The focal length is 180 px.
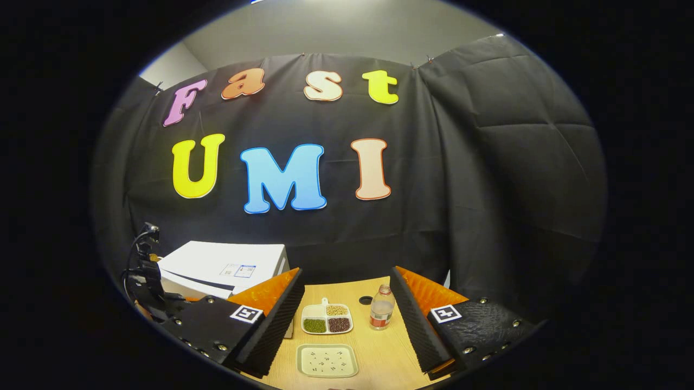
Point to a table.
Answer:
(379, 346)

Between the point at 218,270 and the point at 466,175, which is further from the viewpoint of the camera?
the point at 466,175

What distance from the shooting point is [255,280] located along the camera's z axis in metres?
0.302

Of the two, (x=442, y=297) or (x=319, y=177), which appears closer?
(x=442, y=297)

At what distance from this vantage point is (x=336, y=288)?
23.11 inches

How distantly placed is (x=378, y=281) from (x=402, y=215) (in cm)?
35.5

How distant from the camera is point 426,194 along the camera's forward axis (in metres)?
0.739

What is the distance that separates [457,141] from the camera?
0.591 meters

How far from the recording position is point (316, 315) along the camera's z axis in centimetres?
42.3

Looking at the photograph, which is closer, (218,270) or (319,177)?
(218,270)

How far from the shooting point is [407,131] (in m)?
0.751

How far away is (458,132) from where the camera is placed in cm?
58.7

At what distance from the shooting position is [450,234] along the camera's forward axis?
0.605m

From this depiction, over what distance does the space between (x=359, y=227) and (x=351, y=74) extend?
88.3 centimetres

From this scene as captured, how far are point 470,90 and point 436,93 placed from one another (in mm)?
212

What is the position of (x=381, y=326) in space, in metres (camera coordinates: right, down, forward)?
(0.090, 0.395, 0.339)

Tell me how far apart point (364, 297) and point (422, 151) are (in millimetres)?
750

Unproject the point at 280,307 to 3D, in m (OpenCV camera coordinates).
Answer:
(-0.042, 0.076, 0.080)
